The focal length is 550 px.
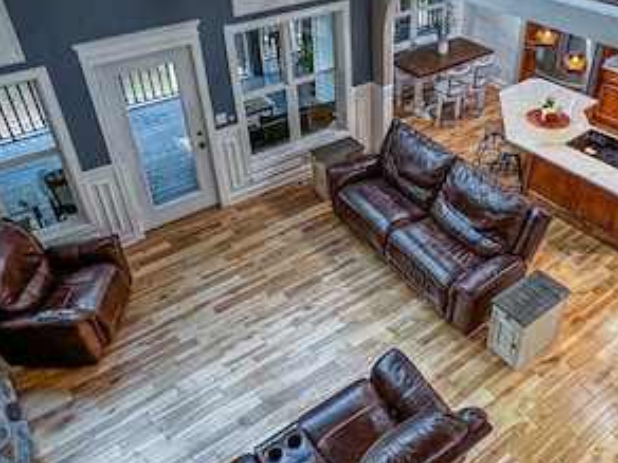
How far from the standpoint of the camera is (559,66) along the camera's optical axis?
25.3ft

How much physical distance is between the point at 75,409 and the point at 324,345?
6.35 feet

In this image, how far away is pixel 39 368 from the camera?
4.93 meters

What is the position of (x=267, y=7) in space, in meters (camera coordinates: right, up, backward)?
(-0.40, 2.32, -5.45)

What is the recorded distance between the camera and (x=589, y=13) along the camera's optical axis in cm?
376

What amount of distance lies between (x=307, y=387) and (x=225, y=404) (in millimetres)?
630

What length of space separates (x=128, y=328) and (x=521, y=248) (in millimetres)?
3486

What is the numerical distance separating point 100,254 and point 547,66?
6.69 metres

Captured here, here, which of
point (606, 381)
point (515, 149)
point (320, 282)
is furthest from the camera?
point (515, 149)

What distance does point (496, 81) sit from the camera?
28.0ft

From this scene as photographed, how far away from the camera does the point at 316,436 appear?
3.73m

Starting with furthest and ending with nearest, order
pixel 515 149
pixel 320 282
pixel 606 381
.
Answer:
pixel 515 149 > pixel 320 282 > pixel 606 381

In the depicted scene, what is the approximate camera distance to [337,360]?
4.73 meters

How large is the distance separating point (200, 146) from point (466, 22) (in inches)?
200

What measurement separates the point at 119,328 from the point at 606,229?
4.81 m

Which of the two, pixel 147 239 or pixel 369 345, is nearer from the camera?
pixel 369 345

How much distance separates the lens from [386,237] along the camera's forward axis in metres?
5.30

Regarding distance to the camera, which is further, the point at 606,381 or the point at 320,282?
the point at 320,282

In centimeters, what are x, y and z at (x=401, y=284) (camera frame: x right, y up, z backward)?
(91, -46, -534)

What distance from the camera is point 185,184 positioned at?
6311 millimetres

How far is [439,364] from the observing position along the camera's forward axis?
464 centimetres

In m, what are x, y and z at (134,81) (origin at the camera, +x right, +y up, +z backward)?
(-1.74, 1.57, -5.66)

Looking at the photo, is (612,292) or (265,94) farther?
(265,94)
